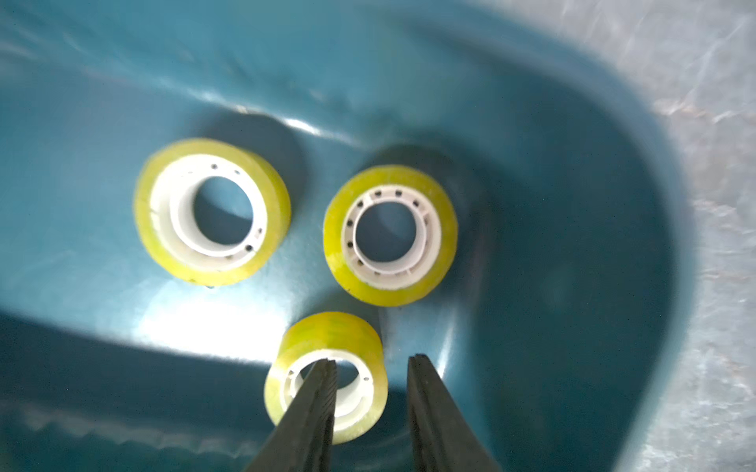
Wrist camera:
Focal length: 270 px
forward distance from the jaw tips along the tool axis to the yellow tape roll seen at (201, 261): 1.5 cm
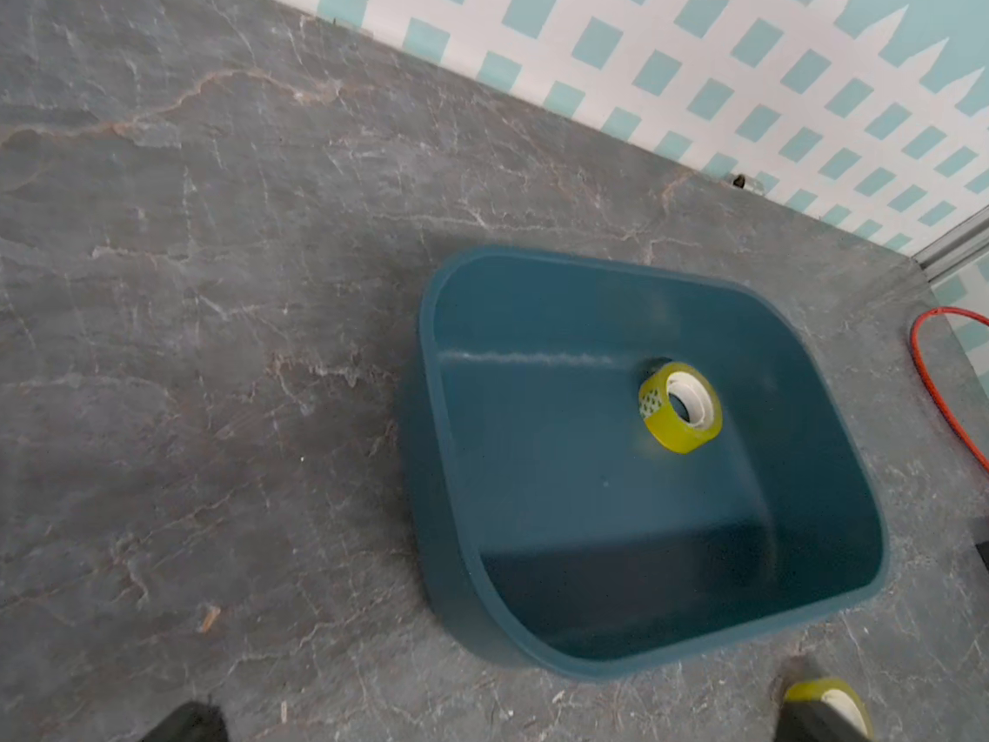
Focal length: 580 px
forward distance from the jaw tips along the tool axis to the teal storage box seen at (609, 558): 16.4 cm
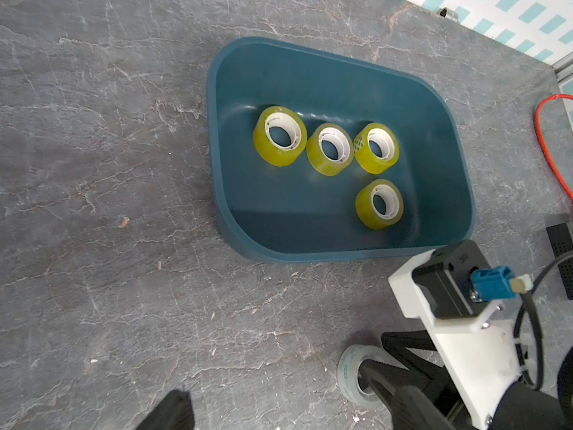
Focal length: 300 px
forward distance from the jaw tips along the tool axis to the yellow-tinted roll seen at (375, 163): 25.6 cm
